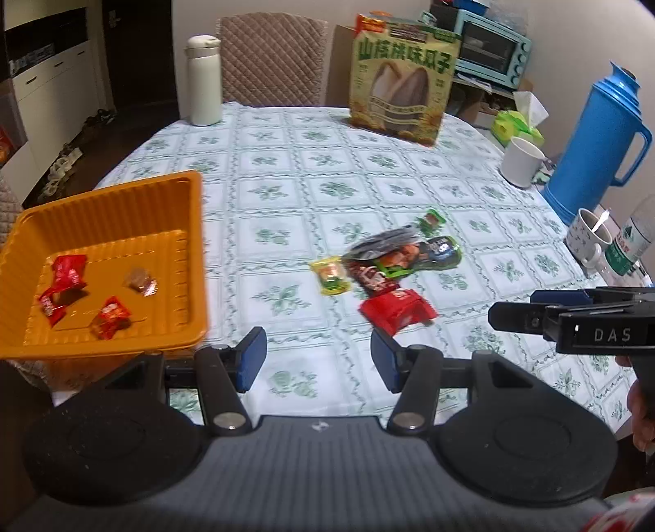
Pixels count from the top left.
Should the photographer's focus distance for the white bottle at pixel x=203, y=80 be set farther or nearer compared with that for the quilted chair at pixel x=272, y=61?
nearer
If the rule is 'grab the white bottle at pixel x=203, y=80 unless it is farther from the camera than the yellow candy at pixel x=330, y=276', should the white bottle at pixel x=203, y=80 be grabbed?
no
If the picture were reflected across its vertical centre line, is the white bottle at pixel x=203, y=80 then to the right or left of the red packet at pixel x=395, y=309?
right
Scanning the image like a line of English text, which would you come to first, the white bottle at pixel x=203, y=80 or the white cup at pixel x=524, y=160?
the white bottle
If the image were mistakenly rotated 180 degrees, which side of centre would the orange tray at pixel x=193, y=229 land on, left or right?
right
